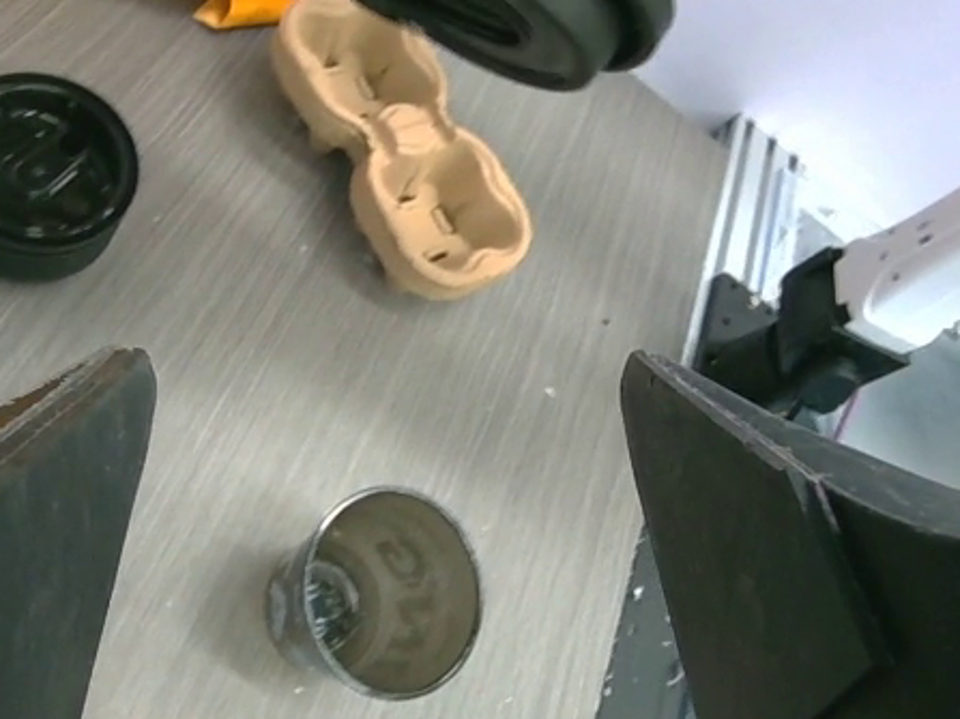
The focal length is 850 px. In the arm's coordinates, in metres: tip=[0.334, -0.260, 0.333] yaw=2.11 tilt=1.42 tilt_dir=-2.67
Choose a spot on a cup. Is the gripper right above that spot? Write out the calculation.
Cup: pixel (374, 606)
Going straight down, the gripper lands at: (101, 604)
Error right in the picture ≈ 0.137 m
Error up in the picture ≈ 0.007 m
Picture right, in the arm's axes = (cos(yaw), sin(yaw)) = (cos(2.11), sin(2.11)) = (-0.513, 0.858)
Picture up, in the arm's axes = (-sin(yaw), cos(yaw)) = (-0.858, -0.513)
Move = error right × picture right + error up × picture up = 0.137 × (-0.513, 0.858) + 0.007 × (-0.858, -0.513) = (-0.076, 0.114) m
Goal = tip + move = (0.334, -0.260) + (-0.076, 0.114) = (0.258, -0.146) m
Length of the move = √((-0.076)² + 0.114²) = 0.137 m
Lined up (within 0.02 m)? 0.137 ≥ 0.02, so no
